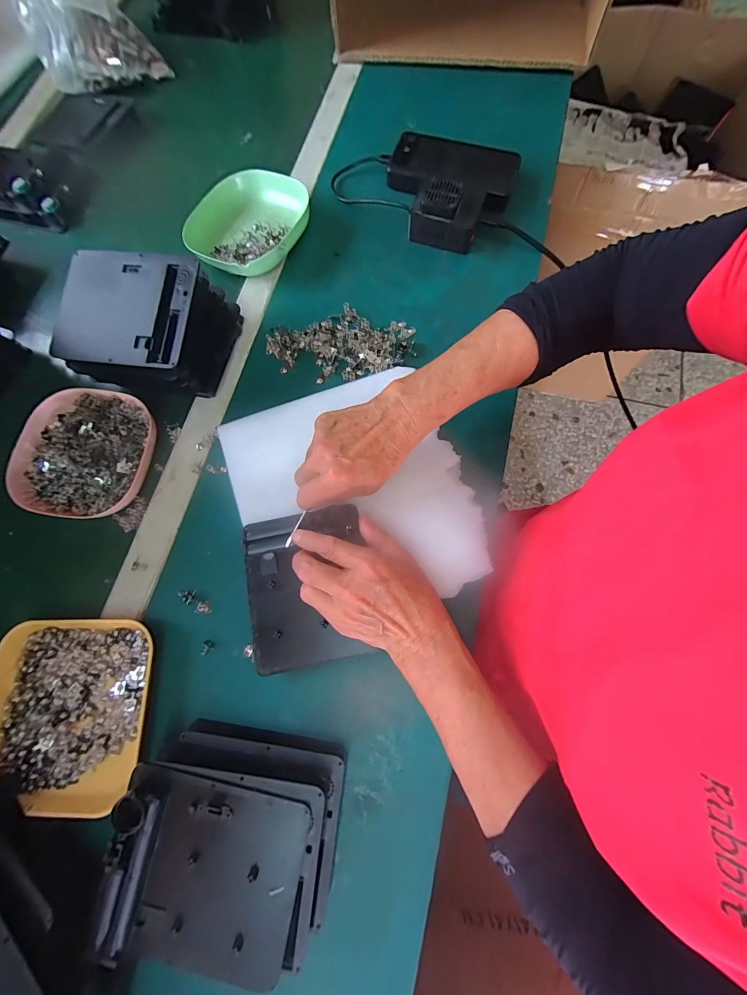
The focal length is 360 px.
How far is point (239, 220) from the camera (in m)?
0.421
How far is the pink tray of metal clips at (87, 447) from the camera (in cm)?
36.9
